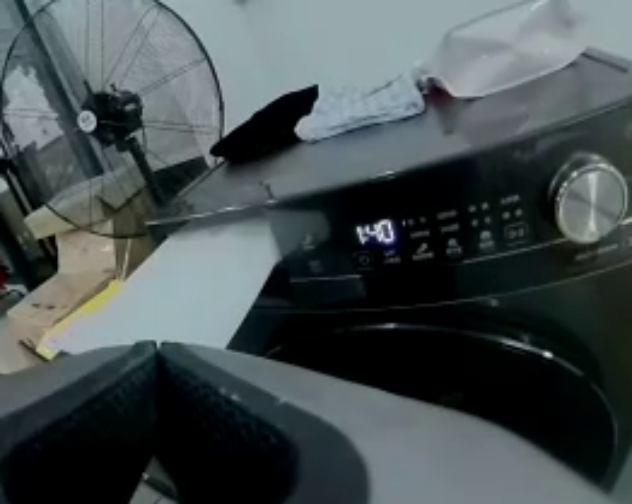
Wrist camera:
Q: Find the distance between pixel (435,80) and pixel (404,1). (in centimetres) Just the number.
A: 64.1
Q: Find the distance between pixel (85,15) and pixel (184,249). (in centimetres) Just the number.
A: 89.0
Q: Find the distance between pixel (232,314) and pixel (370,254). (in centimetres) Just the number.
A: 14.2
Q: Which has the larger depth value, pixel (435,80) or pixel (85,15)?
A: pixel (85,15)
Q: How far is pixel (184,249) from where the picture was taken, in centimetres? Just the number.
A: 44.8
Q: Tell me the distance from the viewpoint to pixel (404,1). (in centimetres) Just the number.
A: 88.8
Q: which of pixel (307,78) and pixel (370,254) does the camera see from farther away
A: pixel (307,78)
